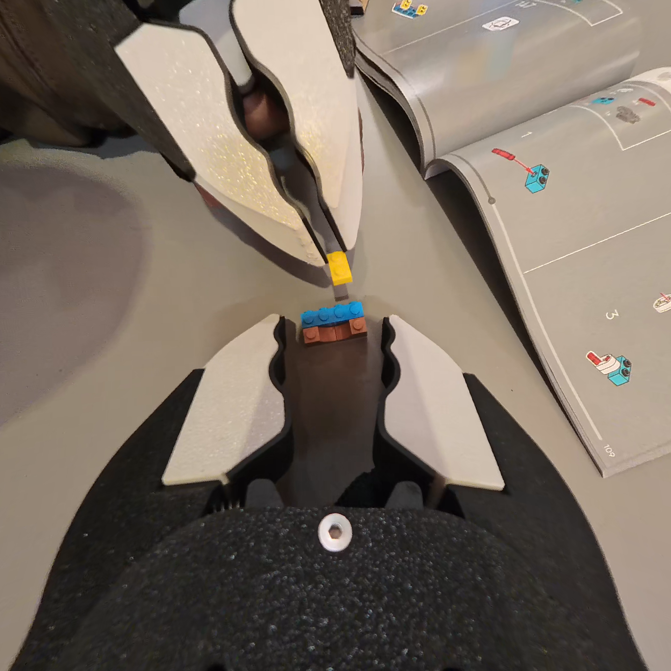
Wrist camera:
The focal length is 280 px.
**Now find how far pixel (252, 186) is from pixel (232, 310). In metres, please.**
0.080

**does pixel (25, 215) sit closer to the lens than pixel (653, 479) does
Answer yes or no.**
No.

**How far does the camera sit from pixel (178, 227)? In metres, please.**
0.183

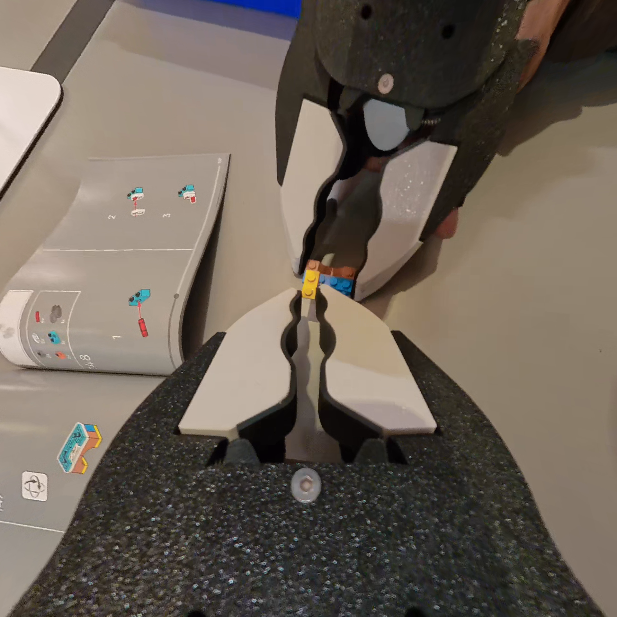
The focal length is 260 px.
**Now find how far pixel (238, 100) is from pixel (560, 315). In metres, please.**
0.293

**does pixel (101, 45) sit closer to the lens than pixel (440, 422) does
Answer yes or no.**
No.

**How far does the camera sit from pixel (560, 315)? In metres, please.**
0.158

